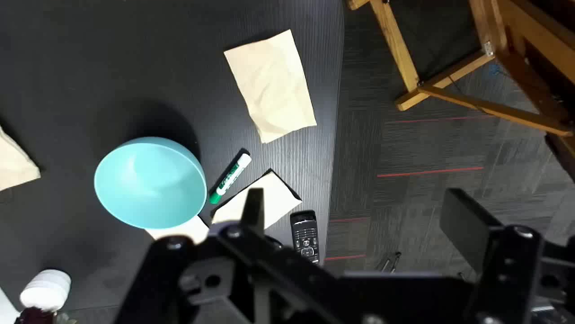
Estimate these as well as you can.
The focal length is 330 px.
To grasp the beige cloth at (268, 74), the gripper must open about 10.5 cm.
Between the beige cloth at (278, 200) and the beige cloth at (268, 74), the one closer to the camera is the beige cloth at (268, 74).
